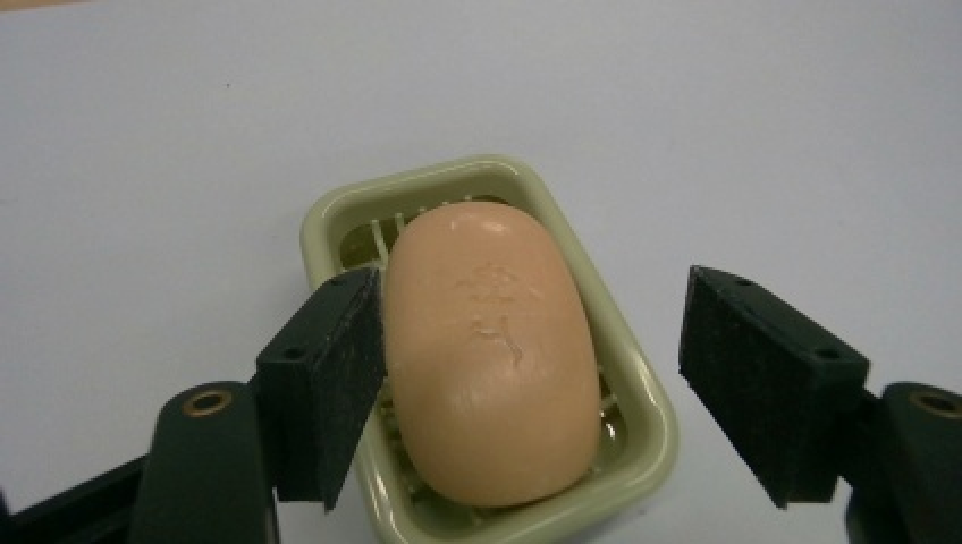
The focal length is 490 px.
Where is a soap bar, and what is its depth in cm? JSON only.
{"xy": [493, 368], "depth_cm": 11.7}
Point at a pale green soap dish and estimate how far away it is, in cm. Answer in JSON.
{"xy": [355, 221], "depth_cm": 17.0}
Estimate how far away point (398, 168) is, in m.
0.217
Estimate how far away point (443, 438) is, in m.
0.116
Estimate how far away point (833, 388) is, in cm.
6.5
